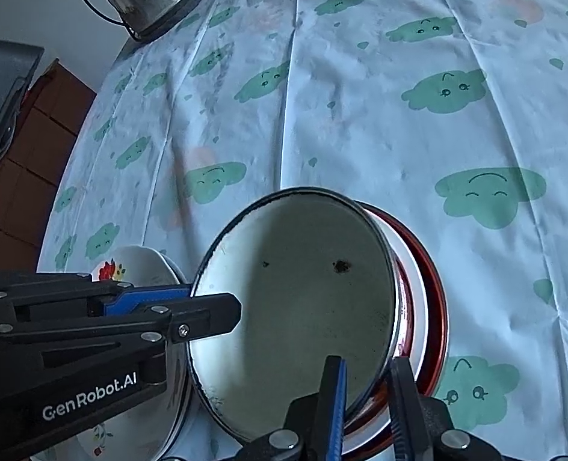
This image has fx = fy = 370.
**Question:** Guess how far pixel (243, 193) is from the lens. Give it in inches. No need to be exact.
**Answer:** 12 inches

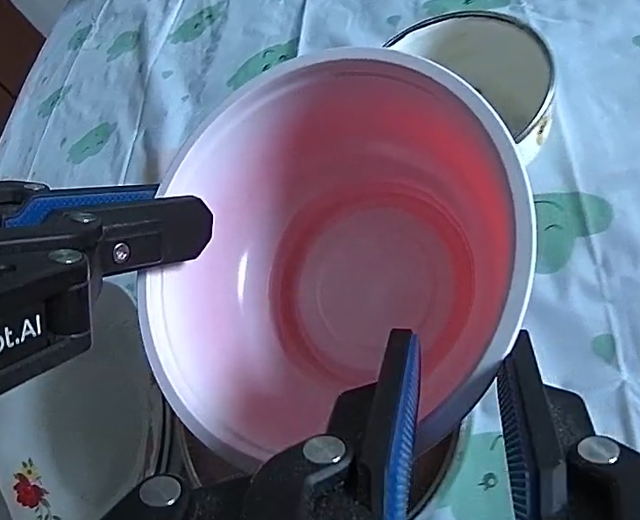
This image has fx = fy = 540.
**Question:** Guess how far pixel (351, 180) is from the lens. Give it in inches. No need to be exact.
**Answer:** 7 inches

